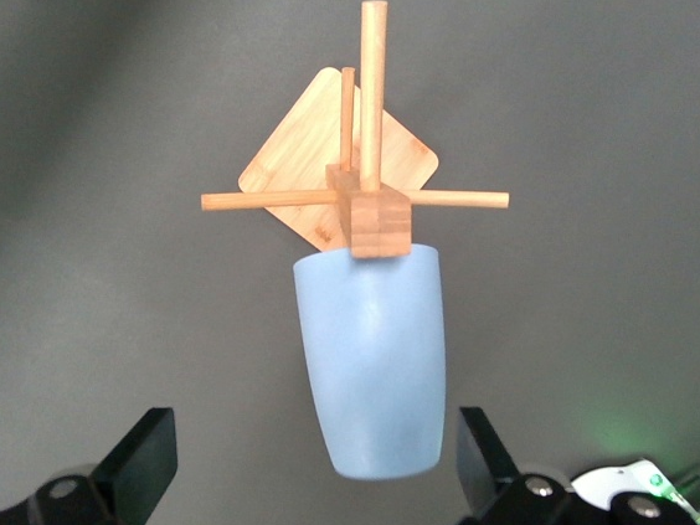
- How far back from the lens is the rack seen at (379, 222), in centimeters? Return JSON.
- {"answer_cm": 19.6}
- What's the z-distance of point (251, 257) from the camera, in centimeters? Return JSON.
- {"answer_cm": 54.3}
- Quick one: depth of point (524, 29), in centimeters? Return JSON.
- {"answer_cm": 51.0}
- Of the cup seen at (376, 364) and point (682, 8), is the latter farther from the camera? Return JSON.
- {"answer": true}
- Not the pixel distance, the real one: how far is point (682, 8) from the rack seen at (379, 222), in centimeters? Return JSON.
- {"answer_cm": 53.9}
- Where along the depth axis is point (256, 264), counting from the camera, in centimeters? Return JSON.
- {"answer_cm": 54.5}
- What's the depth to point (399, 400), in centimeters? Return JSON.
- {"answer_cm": 22.3}
